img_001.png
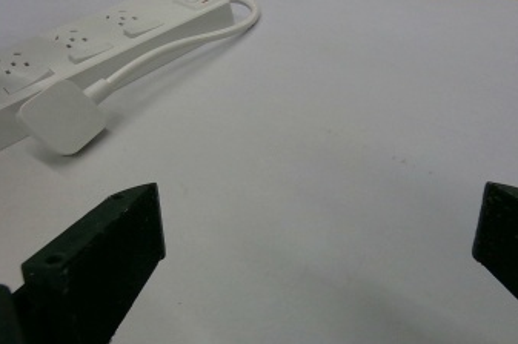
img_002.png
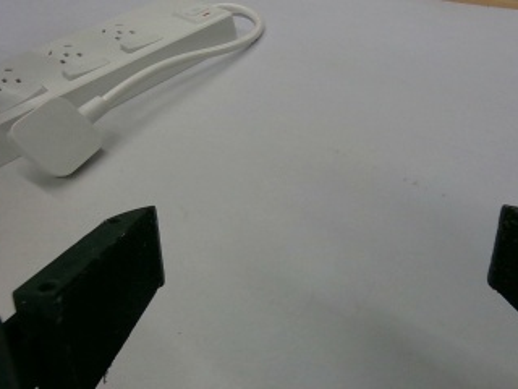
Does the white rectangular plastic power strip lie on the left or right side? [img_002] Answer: left
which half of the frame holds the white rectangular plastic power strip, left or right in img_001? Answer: left
